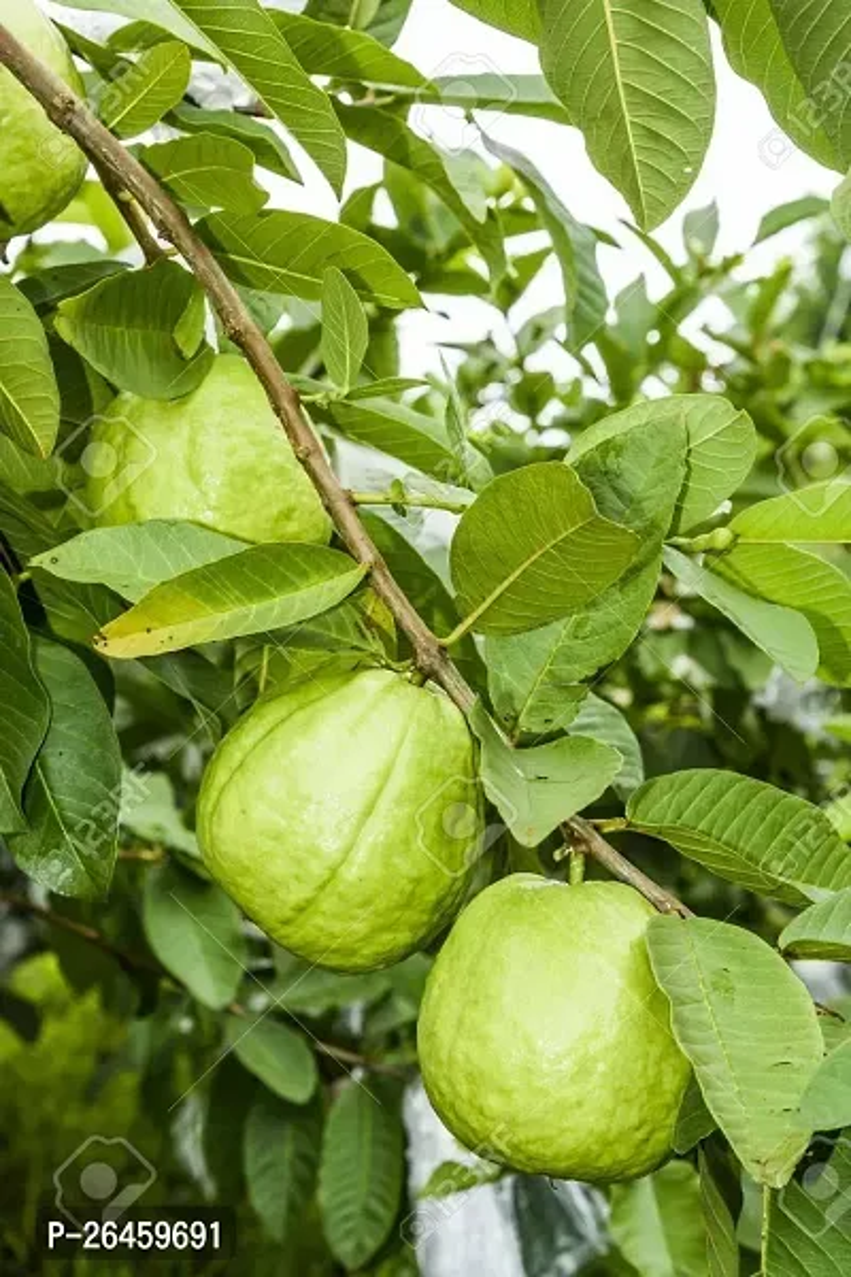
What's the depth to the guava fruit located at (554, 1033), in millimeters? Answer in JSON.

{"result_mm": 698}

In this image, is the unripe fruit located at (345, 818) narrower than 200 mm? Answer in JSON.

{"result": true}

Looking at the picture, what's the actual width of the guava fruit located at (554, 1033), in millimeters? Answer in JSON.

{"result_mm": 94}

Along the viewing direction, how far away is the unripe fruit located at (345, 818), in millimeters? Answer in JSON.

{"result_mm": 723}

